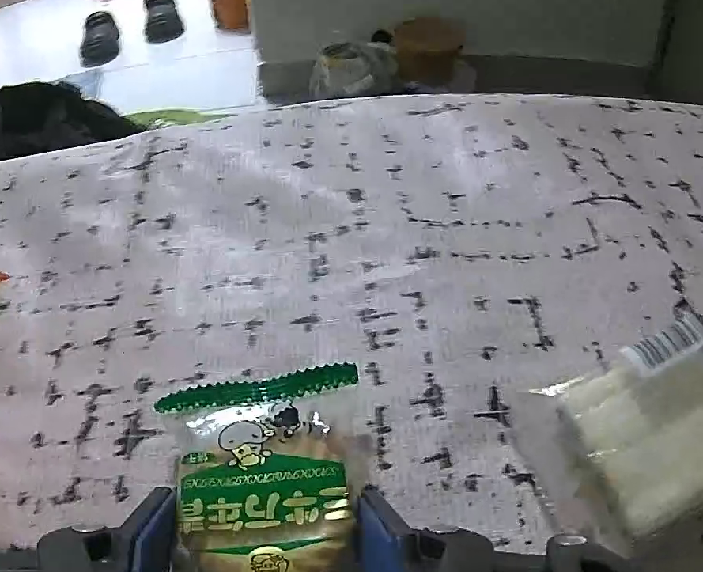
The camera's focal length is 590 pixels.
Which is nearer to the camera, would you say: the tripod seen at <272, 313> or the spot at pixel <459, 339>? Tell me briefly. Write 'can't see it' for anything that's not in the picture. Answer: can't see it
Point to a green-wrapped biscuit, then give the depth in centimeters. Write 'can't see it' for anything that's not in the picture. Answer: <263, 513>, 12.2 centimeters
